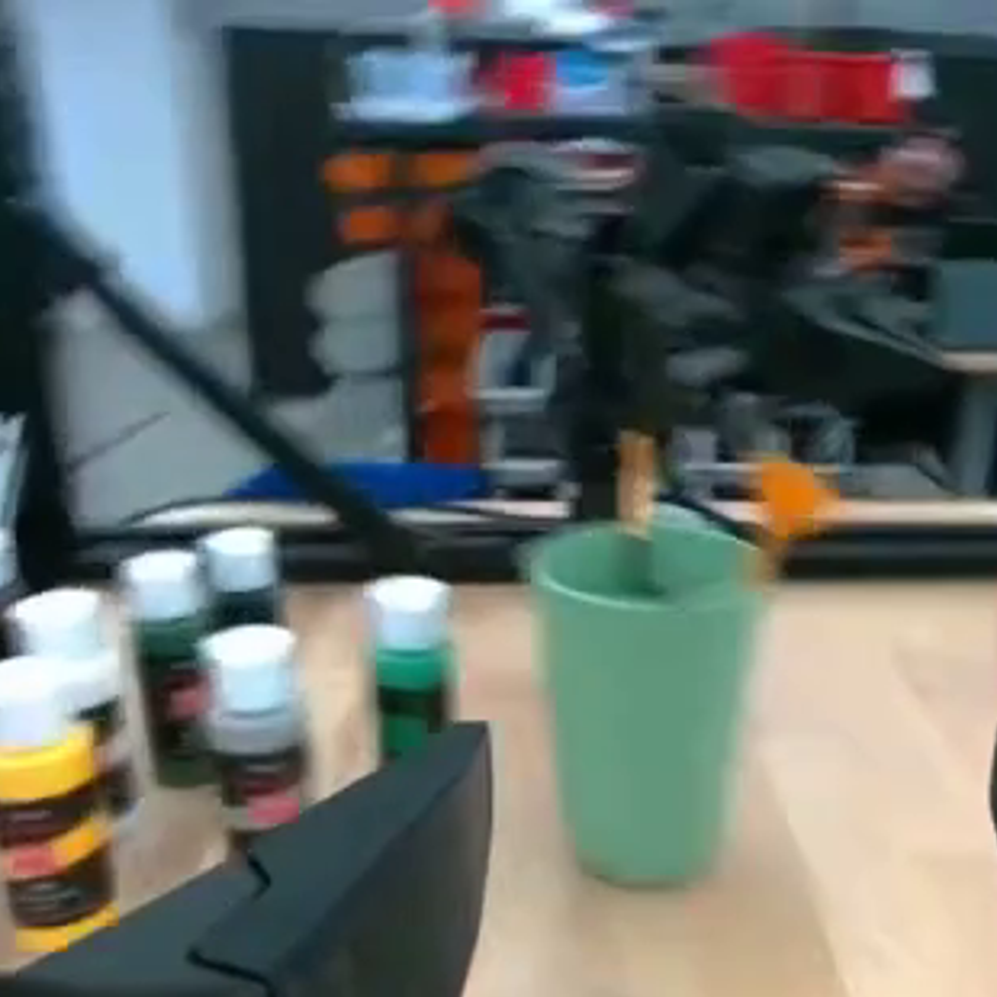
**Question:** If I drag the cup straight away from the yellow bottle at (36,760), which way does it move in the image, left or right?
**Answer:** Right

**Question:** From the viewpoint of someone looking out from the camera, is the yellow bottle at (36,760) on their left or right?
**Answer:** Left

